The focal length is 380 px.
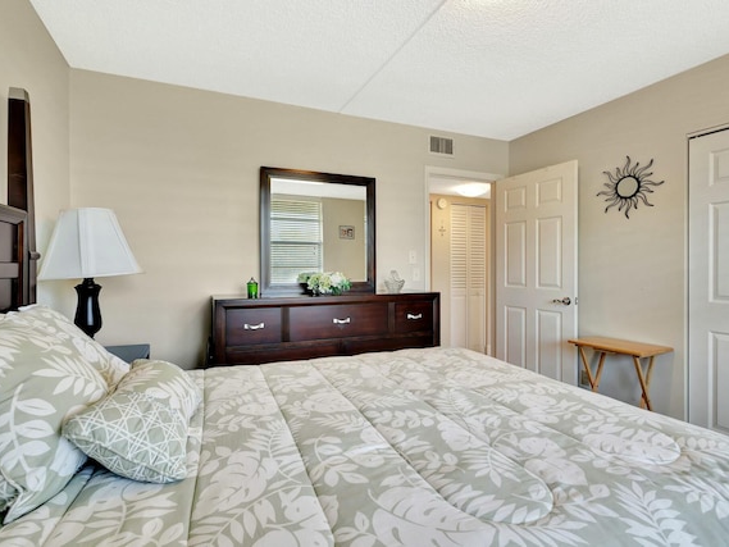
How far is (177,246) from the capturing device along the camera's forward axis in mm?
2741

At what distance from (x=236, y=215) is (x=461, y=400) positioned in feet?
7.34

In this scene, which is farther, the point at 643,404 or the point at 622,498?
the point at 643,404

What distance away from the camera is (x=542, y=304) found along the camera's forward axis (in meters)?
3.43

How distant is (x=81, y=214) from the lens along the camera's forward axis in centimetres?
191

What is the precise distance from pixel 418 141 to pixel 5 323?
3.20 m

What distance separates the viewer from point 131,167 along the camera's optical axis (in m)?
2.63

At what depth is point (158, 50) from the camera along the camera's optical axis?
90.4 inches

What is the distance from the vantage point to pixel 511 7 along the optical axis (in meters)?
1.92

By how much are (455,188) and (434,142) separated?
134cm

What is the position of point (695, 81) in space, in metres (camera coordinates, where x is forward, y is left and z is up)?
(2.51, -2.18, 1.27)

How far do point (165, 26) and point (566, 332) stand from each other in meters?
3.54

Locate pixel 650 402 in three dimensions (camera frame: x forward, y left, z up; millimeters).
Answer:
(2737, -2055, -932)

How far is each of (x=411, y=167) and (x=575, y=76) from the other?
1.40 meters

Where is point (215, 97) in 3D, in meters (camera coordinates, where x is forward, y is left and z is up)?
(2.83, 1.11, 1.31)

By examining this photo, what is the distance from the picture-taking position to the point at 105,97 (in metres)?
2.57

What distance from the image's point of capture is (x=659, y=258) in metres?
2.73

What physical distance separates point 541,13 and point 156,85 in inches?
98.1

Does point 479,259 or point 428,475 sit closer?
point 428,475

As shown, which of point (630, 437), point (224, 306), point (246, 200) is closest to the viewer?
point (630, 437)

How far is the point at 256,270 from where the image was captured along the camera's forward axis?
2947mm

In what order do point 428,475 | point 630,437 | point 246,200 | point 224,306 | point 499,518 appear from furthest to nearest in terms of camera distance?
point 246,200 > point 224,306 > point 630,437 > point 428,475 > point 499,518

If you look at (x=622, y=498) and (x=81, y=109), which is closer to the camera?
(x=622, y=498)
